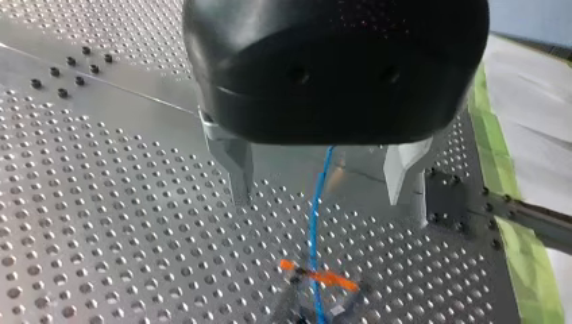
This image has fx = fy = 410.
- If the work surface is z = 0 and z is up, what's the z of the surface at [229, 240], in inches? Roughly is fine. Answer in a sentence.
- Its height is 0 inches.
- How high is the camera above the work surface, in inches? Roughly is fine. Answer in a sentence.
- The camera is at 12 inches.
